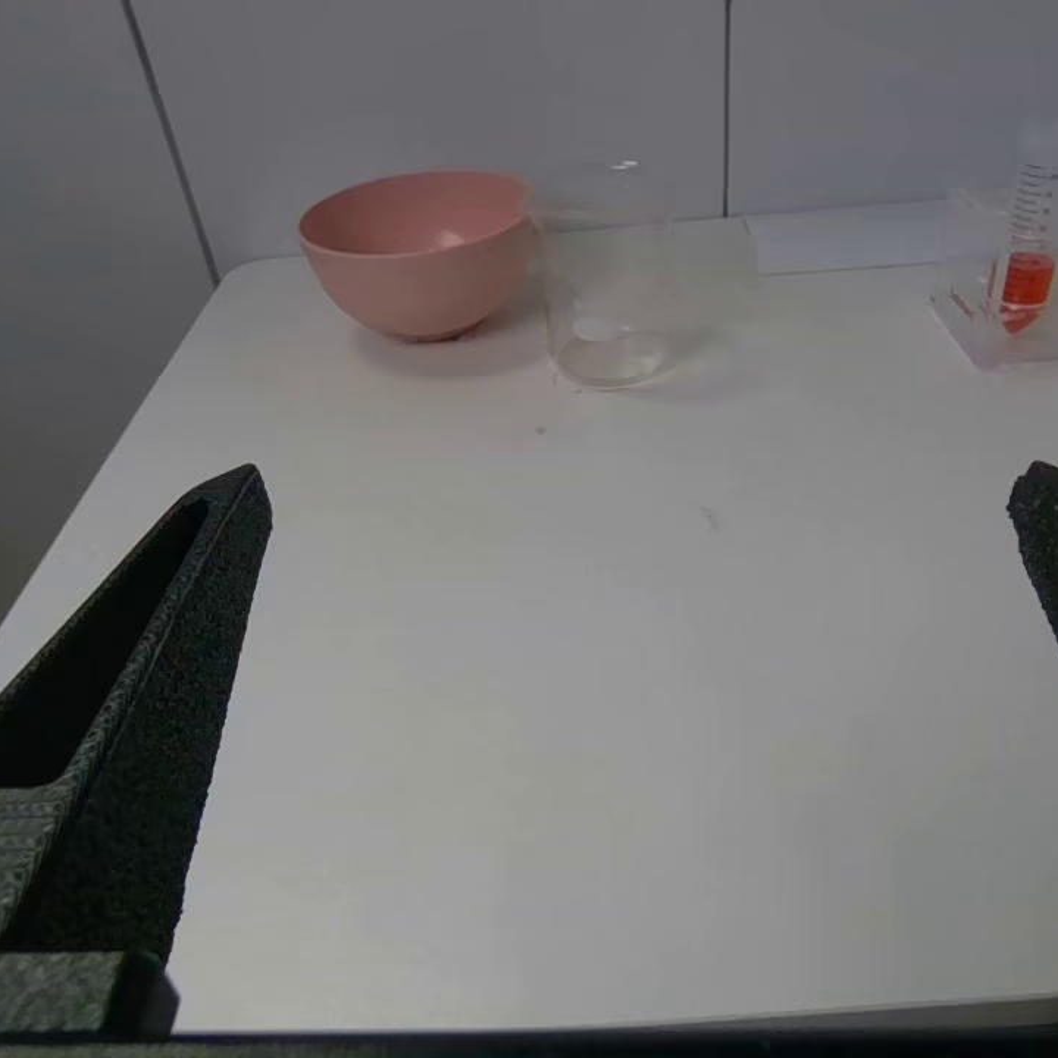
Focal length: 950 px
<question>What does the pink bowl measure across?</question>
<answer>About 129 millimeters</answer>
